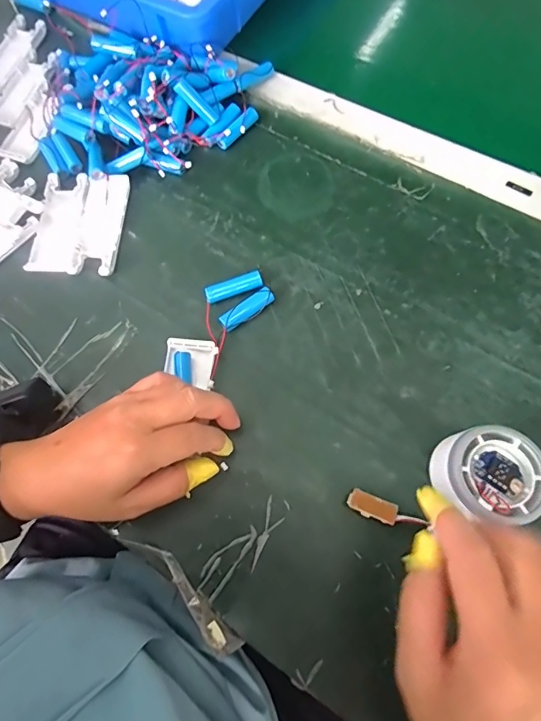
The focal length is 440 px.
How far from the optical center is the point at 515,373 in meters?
0.36

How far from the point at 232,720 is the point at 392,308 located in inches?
12.39

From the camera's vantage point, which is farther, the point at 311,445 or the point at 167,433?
the point at 311,445

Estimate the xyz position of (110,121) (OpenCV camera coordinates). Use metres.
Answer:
(-0.151, -0.225, 0.381)

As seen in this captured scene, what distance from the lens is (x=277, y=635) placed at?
316mm

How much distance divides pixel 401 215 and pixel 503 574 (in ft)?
0.96

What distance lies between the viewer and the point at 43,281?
1.244ft

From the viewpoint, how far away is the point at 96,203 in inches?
15.31

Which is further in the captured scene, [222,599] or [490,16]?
[490,16]

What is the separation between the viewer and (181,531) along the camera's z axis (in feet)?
1.09

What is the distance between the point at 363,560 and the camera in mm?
327

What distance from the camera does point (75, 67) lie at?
42.3 cm

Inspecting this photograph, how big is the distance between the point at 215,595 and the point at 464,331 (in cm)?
27.5

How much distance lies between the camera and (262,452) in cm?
34.5

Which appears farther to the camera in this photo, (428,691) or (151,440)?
(151,440)

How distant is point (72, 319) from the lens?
372 millimetres

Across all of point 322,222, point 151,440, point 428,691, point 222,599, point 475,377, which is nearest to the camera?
point 428,691

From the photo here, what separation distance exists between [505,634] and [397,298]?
0.794 ft

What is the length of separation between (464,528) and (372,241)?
0.25 meters

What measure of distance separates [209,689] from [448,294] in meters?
0.34

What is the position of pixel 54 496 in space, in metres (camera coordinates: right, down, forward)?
(-0.135, 0.083, 0.277)

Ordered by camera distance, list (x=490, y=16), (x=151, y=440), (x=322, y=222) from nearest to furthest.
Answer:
1. (x=151, y=440)
2. (x=322, y=222)
3. (x=490, y=16)

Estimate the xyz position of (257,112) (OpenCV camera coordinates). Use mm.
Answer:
(-14, -250, 415)
